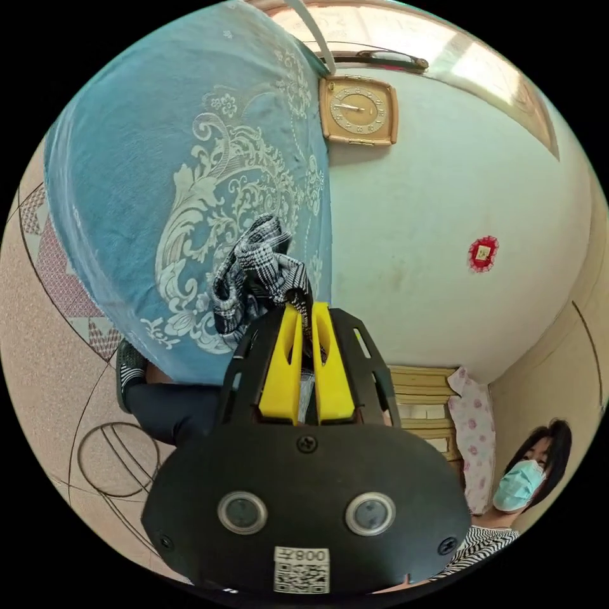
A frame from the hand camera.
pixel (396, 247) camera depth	1442 mm
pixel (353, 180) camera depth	1124 mm
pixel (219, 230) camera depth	280 mm
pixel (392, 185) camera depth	1084 mm
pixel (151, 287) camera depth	183 mm
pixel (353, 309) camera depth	2075 mm
